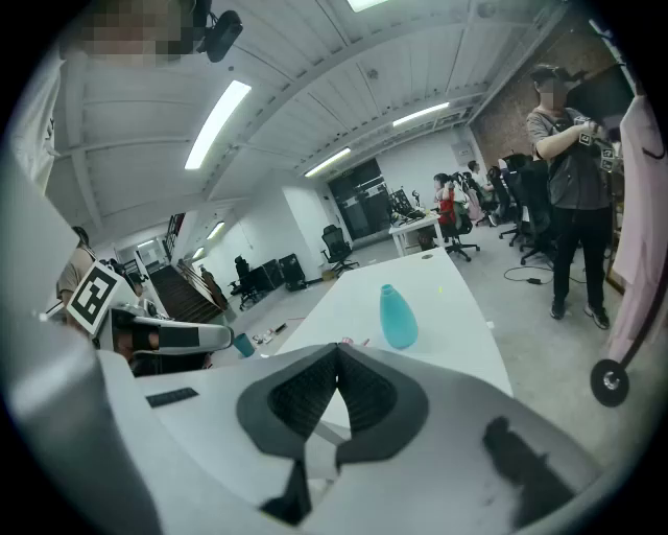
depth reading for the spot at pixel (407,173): 14.2 feet
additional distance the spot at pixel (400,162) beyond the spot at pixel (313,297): 3.6 feet
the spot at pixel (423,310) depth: 1.3 feet
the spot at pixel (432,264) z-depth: 2.0 feet
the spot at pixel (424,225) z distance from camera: 5.4 feet
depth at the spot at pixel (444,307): 1.2 feet
